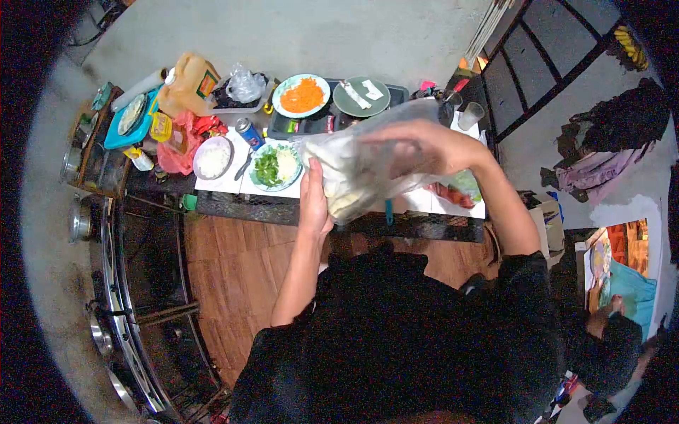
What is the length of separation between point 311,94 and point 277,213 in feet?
1.548

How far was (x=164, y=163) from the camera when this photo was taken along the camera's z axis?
2.188 feet

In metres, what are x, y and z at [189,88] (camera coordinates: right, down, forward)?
(-0.663, -0.505, 0.578)

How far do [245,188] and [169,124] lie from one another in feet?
1.629

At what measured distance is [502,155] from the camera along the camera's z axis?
1.589 metres

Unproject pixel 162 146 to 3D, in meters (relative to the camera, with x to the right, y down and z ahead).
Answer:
(-0.835, -0.296, 0.639)

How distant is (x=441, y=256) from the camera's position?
1.507 m

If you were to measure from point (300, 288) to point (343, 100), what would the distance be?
2.134ft

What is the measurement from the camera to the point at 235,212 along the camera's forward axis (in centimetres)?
77.6

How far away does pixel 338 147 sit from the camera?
1.039 ft

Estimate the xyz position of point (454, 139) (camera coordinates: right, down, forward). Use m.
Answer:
(0.126, -0.093, 0.243)

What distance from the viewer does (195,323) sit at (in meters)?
1.244

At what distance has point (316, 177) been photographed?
1.050 ft

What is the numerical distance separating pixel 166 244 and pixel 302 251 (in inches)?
65.94

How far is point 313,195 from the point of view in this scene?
1.087 ft

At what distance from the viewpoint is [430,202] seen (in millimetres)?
798
